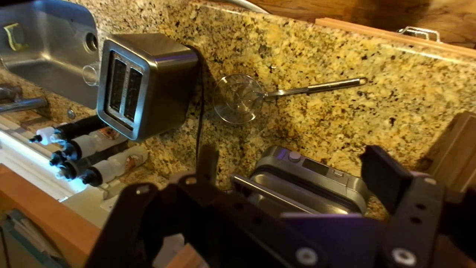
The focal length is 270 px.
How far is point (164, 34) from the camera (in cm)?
84.5
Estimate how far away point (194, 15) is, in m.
0.779
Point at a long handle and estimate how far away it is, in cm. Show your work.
Location: (354, 82)
Edge pixels: (264, 97), (367, 80)
Size in pixels = √((367 − 264)² + (97 − 80)²) = 104 px
Real size ≈ 26.0 cm
Depth = focal length × real size ÷ size in pixels = 270 × 26.0 ÷ 104 = 67.5 cm
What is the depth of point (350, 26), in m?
0.658
